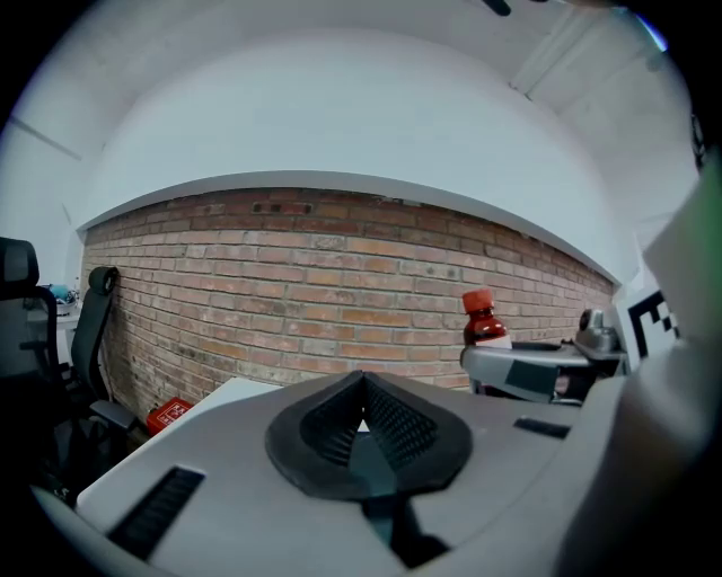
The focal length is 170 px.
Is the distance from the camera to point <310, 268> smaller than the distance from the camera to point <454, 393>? no
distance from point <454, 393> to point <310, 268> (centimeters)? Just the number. 53.2
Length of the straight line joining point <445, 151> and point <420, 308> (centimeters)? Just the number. 55.0
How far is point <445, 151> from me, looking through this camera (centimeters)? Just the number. 44.6
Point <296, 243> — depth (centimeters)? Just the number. 54.5
